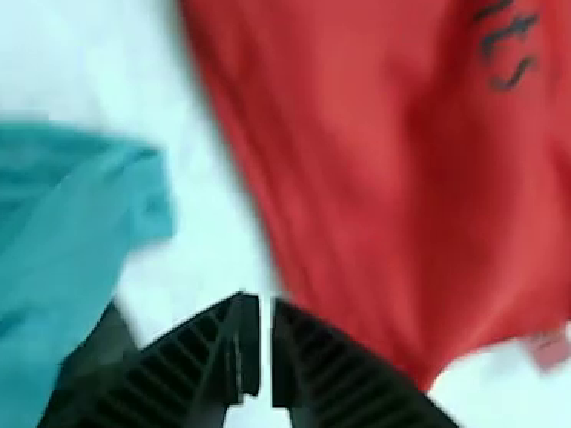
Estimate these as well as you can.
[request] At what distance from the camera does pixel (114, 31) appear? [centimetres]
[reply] 20.0 cm
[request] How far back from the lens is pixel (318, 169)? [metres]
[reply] 0.211 m
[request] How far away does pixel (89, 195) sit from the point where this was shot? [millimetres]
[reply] 193 mm
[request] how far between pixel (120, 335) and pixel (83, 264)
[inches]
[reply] 1.4 in
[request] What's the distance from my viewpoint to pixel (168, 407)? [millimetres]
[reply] 101 mm
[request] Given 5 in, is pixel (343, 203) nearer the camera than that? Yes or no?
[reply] no
